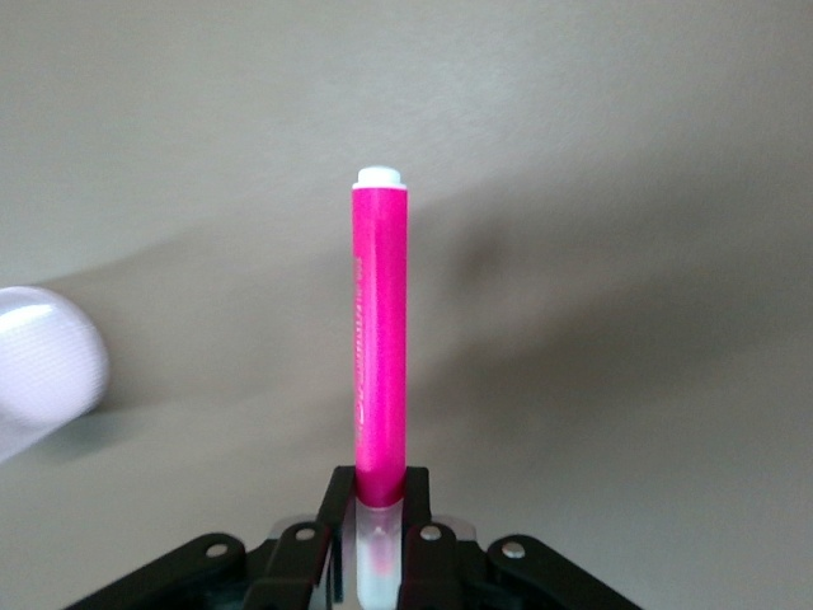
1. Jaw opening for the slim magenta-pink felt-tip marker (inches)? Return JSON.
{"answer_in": 0.5}
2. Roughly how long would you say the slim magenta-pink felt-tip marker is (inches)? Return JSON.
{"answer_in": 3.8}
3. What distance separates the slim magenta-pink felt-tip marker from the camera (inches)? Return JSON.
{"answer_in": 4.9}
